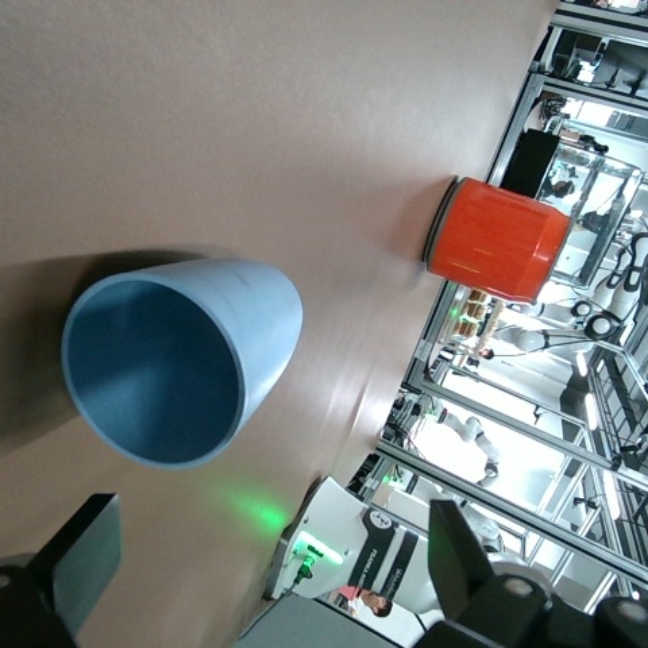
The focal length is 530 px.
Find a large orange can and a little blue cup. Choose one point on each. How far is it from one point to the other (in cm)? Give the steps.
Large orange can: pixel (497, 239), depth ≈ 84.6 cm
Little blue cup: pixel (176, 350), depth ≈ 26.0 cm
Gap in the image plane ≈ 40.4 cm
Depth gap = 84.6 - 26.0 = 58.6 cm
Distance = √(gap in the image plane² + depth gap²) = √(40.4² + 58.6²) = 71.2 cm
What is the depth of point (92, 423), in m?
0.208
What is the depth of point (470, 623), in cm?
9.1
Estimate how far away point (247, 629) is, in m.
0.829
